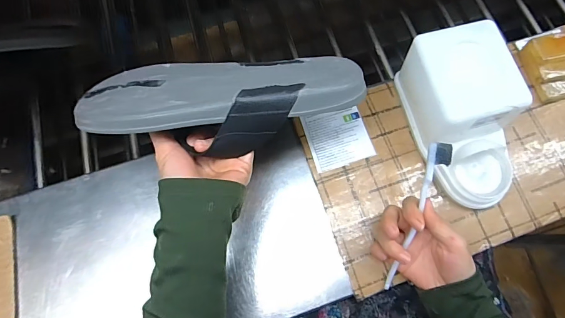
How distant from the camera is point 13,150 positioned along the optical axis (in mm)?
702

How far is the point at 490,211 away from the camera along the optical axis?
1.329 ft

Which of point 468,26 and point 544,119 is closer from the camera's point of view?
point 468,26

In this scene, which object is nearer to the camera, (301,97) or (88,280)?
(301,97)

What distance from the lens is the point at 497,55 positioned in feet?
1.13

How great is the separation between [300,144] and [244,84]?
0.15m

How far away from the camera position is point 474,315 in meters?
0.35

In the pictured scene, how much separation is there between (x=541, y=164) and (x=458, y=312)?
0.21 meters

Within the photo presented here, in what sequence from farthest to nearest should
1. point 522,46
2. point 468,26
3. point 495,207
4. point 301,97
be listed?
point 522,46, point 495,207, point 468,26, point 301,97

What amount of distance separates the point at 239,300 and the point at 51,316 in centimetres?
20.2

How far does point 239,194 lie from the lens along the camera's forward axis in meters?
0.33

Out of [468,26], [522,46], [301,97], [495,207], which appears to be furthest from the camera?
[522,46]

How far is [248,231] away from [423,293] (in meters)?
0.21

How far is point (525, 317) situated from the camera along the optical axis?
1.06 m

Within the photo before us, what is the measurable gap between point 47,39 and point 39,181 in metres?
0.20

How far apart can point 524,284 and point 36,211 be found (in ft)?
4.04

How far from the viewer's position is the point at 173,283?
0.31 meters

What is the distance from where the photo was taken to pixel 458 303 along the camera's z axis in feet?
1.17

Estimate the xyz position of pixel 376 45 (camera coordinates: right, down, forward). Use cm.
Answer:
(14.9, -17.8, 53.3)

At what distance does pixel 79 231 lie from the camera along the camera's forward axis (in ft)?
1.50

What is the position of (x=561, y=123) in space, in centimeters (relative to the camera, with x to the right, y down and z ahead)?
(36.5, -4.6, 42.3)

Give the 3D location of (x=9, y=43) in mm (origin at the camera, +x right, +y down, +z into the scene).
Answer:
(-364, -158, 520)

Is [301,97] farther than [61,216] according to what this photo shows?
No
